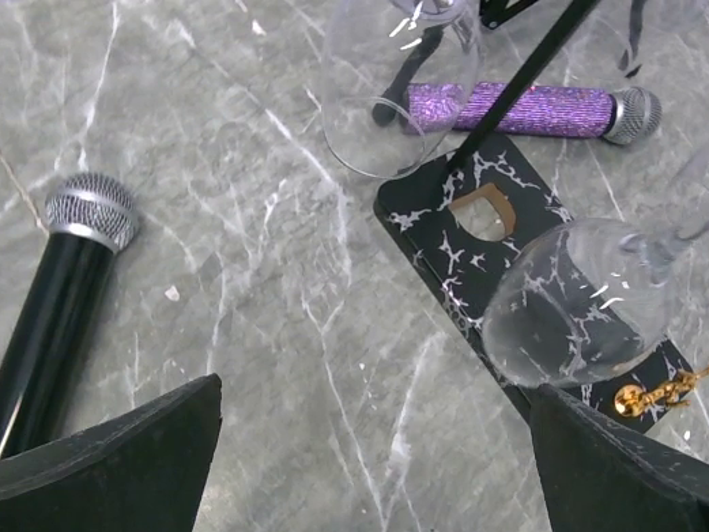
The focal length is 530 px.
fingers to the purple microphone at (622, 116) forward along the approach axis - 14.5 in
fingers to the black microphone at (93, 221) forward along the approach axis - 6.5 in
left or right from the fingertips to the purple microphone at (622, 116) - right
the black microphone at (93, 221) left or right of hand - left
